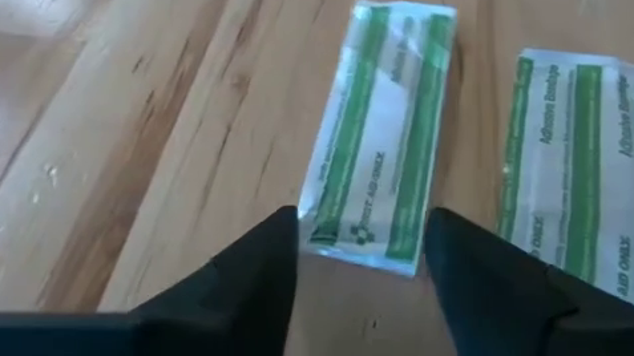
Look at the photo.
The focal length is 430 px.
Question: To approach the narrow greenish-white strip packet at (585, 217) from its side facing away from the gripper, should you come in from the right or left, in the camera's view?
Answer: Right.

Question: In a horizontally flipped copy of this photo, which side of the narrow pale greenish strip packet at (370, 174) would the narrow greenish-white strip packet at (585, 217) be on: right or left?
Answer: Left.

